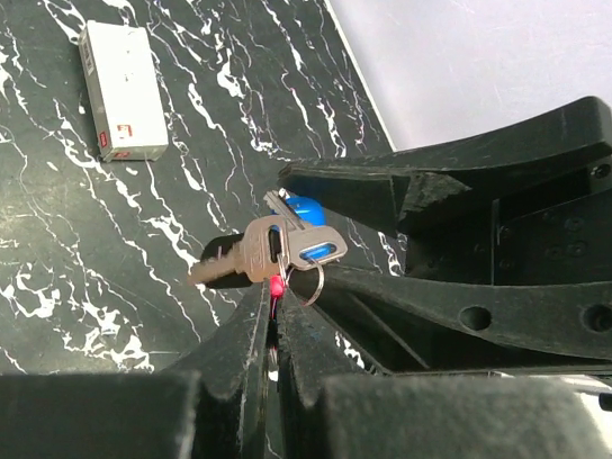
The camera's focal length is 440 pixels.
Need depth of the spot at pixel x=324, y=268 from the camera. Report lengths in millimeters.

roughly 165 mm

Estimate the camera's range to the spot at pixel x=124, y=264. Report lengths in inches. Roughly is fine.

roughly 15 in

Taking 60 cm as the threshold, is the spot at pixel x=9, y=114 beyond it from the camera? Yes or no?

no

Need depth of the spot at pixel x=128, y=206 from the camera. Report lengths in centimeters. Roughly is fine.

roughly 40 cm

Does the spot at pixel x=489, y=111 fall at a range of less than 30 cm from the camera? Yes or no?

no

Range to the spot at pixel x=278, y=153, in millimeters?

roughly 537 mm

